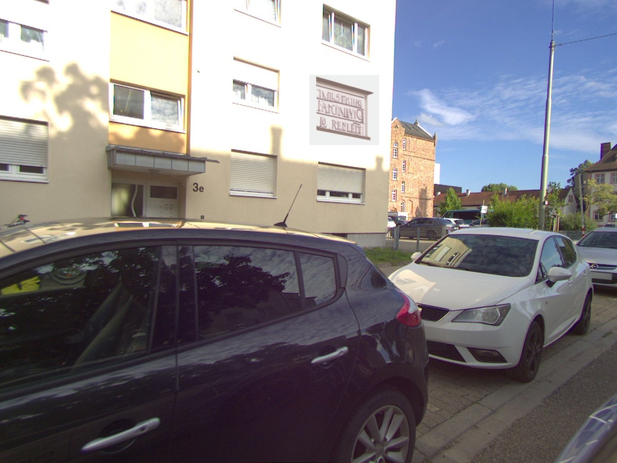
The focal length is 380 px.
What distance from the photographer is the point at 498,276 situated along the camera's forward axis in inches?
161

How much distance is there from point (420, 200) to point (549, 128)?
56.2m

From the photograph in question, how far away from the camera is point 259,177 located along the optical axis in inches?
494

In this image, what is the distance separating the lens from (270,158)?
41.9 feet

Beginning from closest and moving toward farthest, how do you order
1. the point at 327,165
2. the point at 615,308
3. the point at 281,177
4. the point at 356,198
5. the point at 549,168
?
the point at 615,308 < the point at 281,177 < the point at 327,165 < the point at 356,198 < the point at 549,168

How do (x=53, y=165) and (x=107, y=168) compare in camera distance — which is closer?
(x=53, y=165)

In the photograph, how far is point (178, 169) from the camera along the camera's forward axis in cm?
994

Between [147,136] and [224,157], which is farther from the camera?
[224,157]

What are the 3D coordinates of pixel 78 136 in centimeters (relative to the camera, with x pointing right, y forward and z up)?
(-565, 919, 226)

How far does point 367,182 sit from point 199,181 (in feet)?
23.2

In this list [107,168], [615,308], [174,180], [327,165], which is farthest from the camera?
[327,165]

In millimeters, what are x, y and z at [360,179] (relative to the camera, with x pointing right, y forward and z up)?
(2093, 15422, 2012)

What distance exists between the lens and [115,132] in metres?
9.98

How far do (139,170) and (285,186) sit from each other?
4.73 meters

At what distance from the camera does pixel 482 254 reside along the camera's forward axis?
5.67 m

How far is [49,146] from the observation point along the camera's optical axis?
29.1 ft

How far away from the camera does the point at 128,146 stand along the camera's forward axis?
10166 mm

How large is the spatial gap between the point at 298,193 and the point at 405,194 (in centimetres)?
6213

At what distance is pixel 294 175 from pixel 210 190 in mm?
3126

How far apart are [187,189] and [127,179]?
1.64 m

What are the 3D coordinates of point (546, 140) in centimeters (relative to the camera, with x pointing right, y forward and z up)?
(1197, 1968, 441)

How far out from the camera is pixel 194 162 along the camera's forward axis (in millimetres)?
9892

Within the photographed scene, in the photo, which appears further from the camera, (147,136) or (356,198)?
(356,198)
